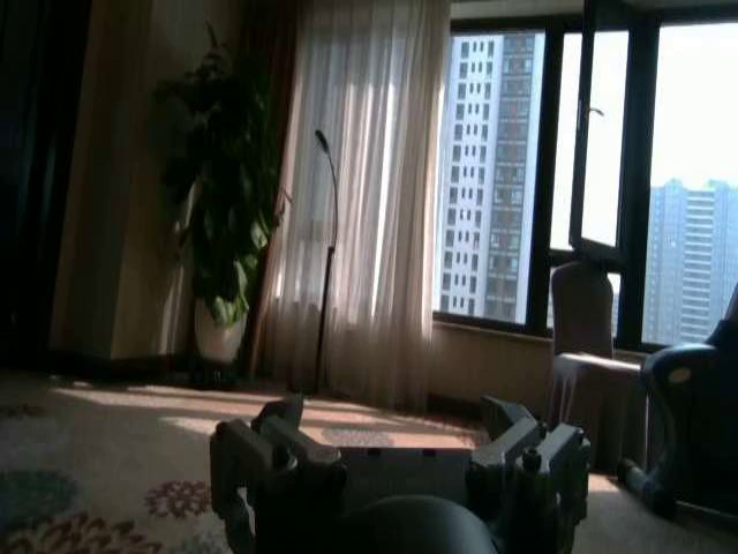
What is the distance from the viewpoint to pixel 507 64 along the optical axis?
289.8 centimetres

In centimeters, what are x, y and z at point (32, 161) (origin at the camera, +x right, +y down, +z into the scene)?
(-198.6, -51.3, 217.2)

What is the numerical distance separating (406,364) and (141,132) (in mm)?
2035

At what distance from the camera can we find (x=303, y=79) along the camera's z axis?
3091mm

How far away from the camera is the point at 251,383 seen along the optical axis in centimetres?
261.3

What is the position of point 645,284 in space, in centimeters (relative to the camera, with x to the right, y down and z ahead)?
(186.7, 3.2, 252.3)

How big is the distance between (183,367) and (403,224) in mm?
1768

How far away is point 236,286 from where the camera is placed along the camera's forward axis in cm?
227.8

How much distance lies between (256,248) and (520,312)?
187.9 cm

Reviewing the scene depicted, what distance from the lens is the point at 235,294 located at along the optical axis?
2.282 metres

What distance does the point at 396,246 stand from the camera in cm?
273.4

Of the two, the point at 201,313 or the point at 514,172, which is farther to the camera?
the point at 514,172

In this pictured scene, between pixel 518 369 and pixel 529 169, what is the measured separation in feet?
3.704

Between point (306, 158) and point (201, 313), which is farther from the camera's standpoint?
point (306, 158)

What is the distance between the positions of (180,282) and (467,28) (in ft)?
8.718

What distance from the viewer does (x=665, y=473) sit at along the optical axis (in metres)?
1.592

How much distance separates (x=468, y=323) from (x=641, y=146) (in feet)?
4.958

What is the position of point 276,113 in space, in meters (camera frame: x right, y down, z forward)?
(-0.787, -1.008, 3.034)

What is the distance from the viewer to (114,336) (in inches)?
86.27

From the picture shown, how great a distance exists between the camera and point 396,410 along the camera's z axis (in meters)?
2.523

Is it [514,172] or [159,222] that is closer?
[159,222]
